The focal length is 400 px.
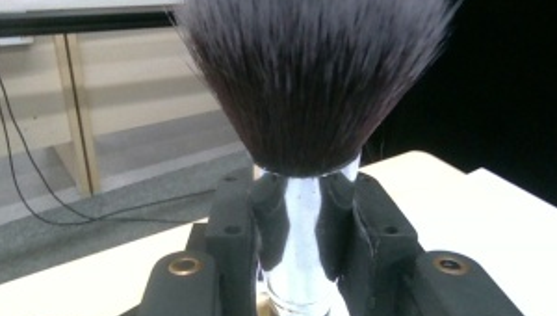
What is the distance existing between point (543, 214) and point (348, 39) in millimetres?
545

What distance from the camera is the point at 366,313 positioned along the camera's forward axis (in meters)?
0.080

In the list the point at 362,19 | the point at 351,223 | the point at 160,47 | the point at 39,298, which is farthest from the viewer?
the point at 160,47

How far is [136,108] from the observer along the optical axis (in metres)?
1.435

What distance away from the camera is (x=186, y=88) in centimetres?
153.2

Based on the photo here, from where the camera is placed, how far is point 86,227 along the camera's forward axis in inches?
52.81

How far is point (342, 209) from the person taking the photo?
86mm

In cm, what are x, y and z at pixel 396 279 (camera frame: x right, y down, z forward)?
(2.3, 2.3, 7.8)

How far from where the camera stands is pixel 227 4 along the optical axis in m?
0.065

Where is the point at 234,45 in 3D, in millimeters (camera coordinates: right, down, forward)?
(-7, -19, 68)

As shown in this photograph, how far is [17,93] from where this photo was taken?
1144 mm

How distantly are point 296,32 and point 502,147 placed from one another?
1.224m

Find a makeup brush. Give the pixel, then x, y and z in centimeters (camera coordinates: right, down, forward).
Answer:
(312, 65), at (0.6, -1.5, 6.8)

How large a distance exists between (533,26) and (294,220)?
1.151 m

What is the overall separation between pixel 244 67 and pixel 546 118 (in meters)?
1.155

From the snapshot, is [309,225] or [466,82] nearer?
[309,225]

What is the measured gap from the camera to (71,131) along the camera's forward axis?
1.306 m

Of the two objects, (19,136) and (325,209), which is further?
(19,136)
